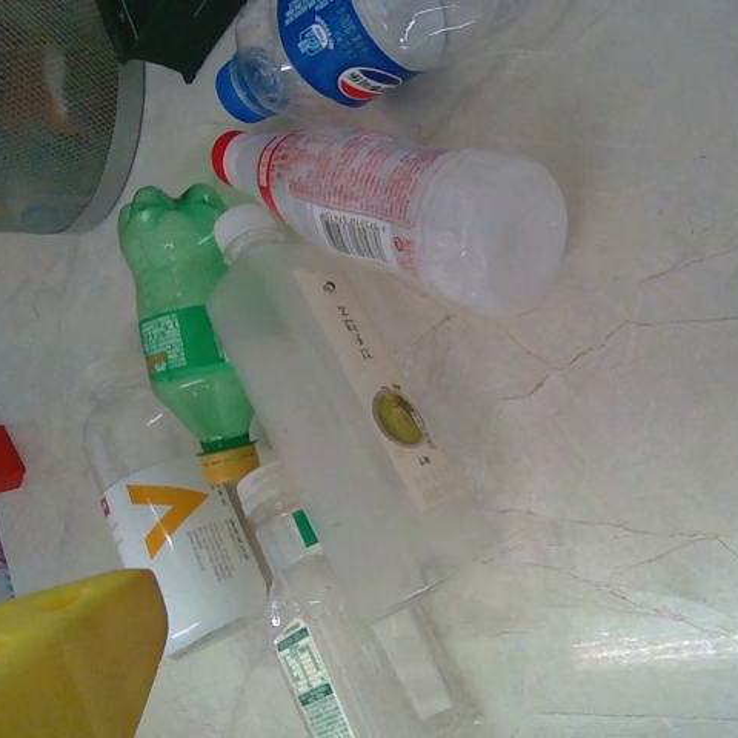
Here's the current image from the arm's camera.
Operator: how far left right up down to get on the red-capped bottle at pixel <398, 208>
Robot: left by 2.1 centimeters, up by 3.0 centimeters
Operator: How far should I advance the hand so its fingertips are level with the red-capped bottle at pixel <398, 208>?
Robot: 14.8 centimeters
